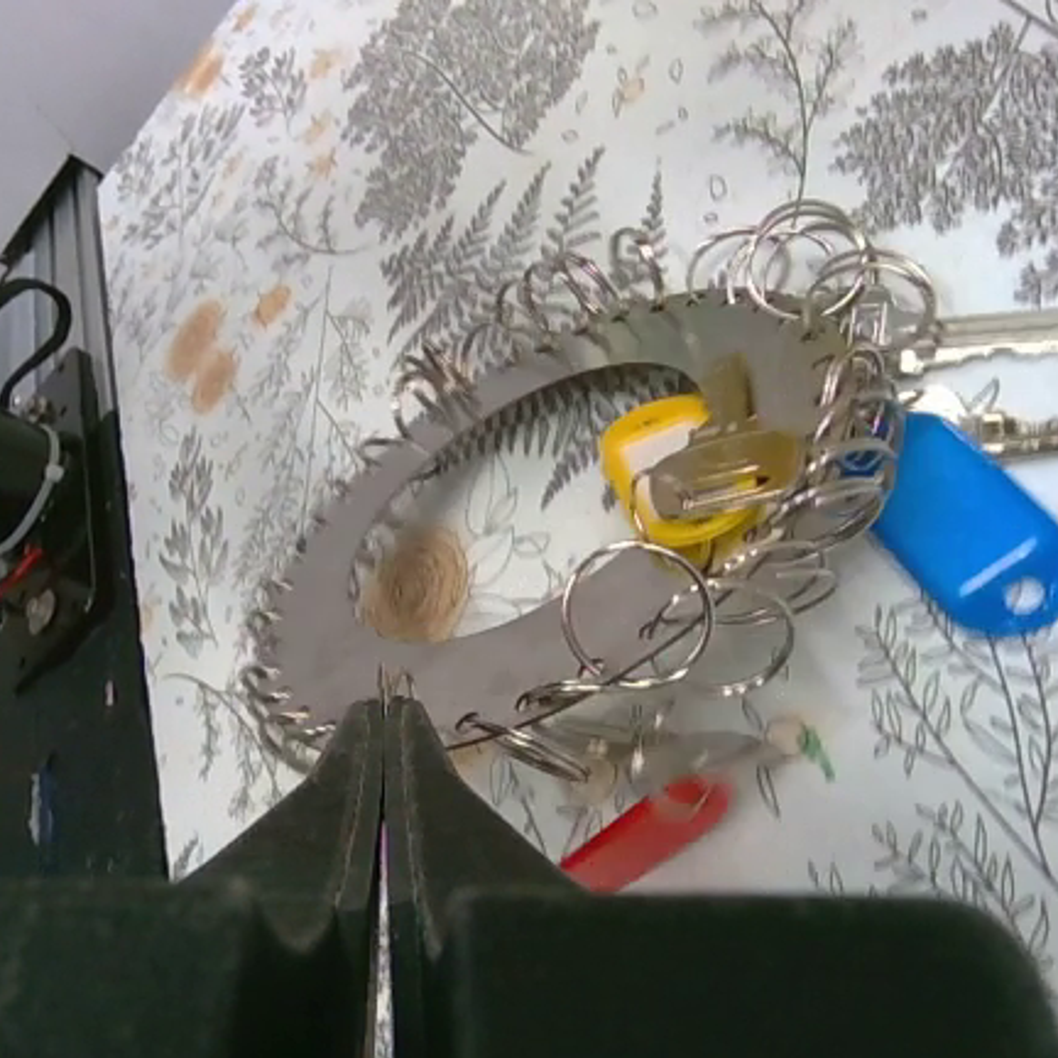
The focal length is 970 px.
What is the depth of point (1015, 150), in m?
0.19
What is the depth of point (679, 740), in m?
0.17
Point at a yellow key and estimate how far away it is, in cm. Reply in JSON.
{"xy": [667, 466], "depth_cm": 16.0}
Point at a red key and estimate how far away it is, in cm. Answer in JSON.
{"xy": [637, 831], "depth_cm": 16.6}
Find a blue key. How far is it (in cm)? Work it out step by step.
Pixel: (971, 527)
Edge pixels: (918, 586), (1016, 483)
Span in the image = √((1016 − 918)² + (586 − 483)²) = 142 px
Actual span ≈ 2.2 cm
Distance = focal length × actual span ÷ span in the image = 970 × 2.2 ÷ 142 = 15.0 cm
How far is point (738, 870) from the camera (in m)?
0.17
